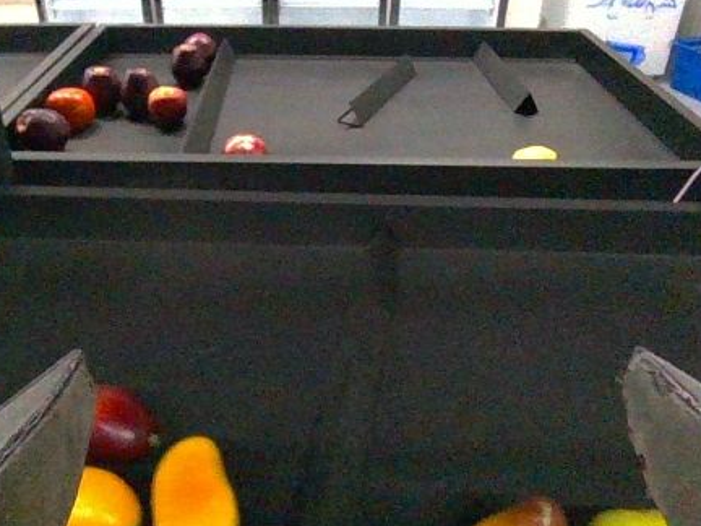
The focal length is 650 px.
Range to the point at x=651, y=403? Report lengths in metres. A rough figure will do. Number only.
0.10
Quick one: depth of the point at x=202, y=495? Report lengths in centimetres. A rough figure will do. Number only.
49
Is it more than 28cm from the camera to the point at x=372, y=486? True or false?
true
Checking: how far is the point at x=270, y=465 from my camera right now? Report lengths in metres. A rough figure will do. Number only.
0.59
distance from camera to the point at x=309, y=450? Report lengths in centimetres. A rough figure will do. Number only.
59
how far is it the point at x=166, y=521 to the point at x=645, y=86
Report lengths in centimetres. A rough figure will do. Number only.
120
